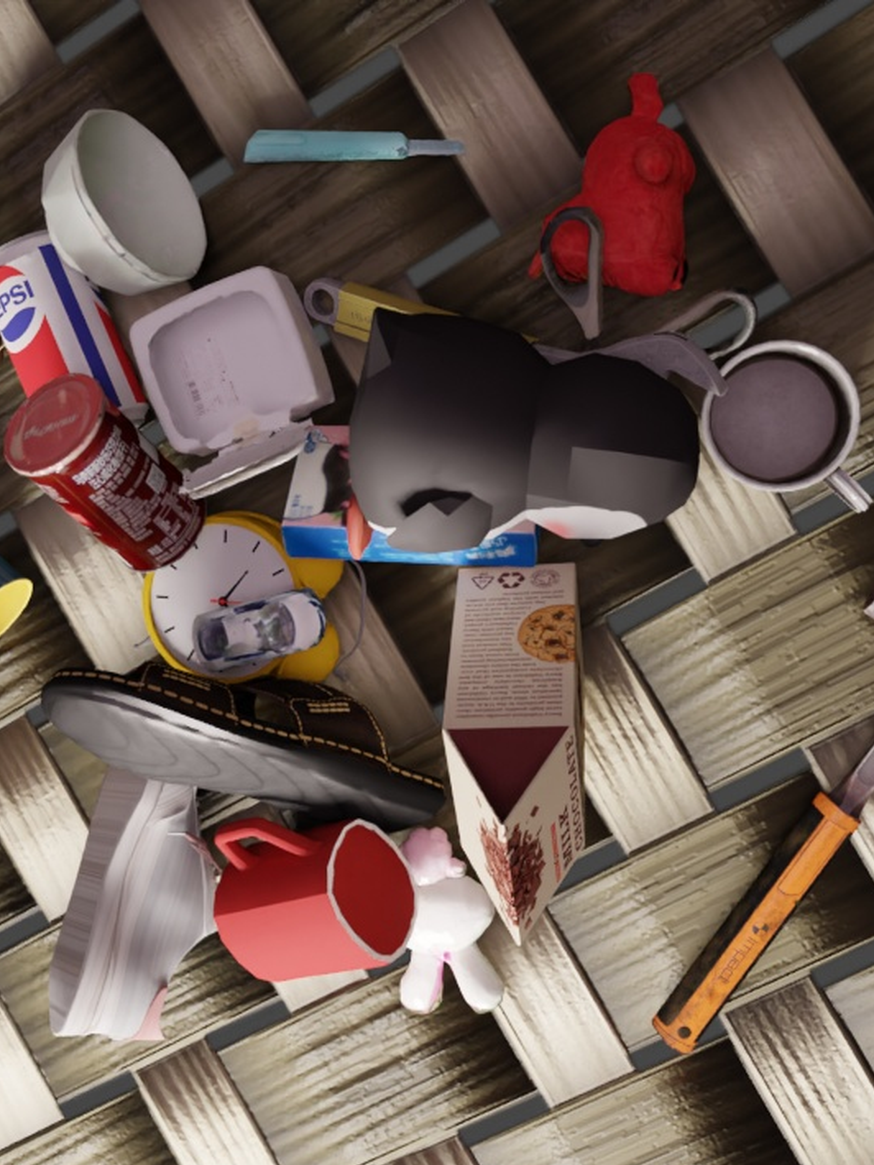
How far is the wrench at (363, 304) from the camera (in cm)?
89.9
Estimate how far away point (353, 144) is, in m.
0.941
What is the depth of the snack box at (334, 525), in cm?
92.4
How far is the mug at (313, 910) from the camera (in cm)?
93.9
